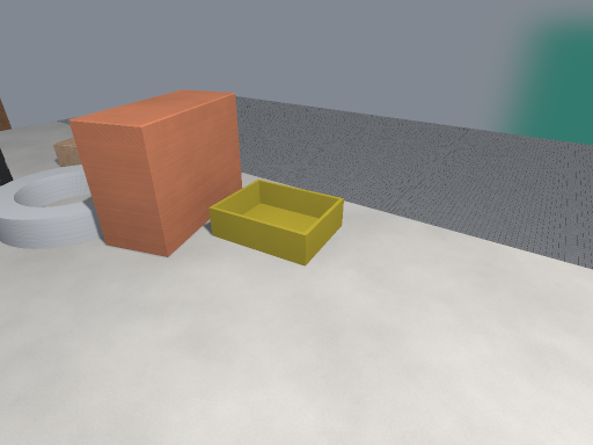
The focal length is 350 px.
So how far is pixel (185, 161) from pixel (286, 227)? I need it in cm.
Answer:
8.7 centimetres
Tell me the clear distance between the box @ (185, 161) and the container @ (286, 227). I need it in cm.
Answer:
1.5 centimetres
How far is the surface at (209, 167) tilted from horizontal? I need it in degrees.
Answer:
90°
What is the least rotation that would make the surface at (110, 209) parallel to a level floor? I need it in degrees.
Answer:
90°
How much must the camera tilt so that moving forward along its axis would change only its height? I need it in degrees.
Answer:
61°
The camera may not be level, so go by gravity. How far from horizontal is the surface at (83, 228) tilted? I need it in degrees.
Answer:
90°
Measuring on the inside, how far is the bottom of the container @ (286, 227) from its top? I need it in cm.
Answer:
2.2 centimetres
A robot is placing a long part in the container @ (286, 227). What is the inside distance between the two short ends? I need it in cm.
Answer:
7.6 centimetres
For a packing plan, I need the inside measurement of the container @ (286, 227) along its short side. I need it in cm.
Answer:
5.9 centimetres
